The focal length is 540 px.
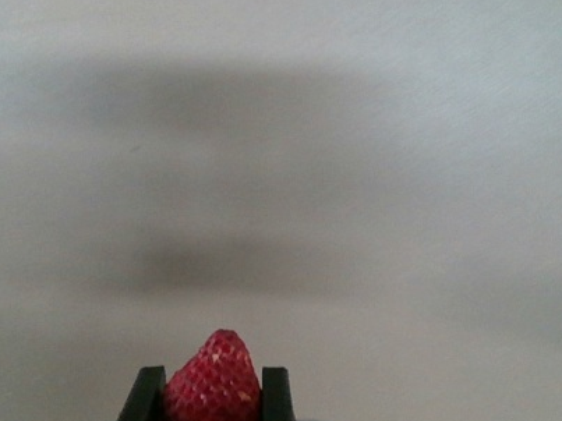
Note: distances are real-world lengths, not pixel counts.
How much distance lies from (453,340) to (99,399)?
0.20m

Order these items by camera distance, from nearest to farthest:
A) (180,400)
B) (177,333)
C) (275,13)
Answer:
1. (180,400)
2. (275,13)
3. (177,333)

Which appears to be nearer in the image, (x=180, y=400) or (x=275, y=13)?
(x=180, y=400)

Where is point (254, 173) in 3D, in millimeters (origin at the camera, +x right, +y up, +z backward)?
(-14, 19, -272)

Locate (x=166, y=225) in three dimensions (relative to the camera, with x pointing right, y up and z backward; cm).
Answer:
(-6.1, -0.8, -28.3)

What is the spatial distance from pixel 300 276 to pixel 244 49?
0.12m

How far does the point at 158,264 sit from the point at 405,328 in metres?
0.13

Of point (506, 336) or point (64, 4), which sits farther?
point (506, 336)

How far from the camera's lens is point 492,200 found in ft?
0.87

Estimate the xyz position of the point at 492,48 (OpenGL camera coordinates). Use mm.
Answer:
(96, 74, -249)

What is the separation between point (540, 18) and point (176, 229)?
20.0 centimetres

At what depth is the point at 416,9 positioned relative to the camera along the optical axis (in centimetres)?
24.8

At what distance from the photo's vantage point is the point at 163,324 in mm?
297

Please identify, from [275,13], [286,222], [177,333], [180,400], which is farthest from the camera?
[177,333]

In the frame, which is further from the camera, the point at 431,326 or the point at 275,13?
the point at 431,326

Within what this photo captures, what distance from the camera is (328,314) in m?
0.29

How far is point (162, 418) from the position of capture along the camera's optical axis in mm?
139

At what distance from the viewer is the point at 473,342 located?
0.28 metres

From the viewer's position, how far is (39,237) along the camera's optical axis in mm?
291

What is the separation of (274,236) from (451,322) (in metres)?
0.10

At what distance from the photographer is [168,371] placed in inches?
11.95

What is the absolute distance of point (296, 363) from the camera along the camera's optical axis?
0.29 metres

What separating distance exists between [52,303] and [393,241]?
7.54 inches
